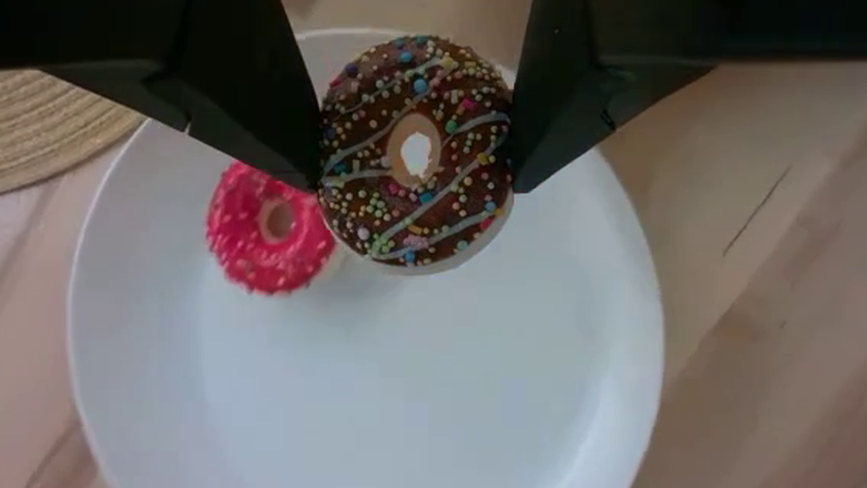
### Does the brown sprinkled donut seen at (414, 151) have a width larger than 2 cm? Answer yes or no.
Yes.

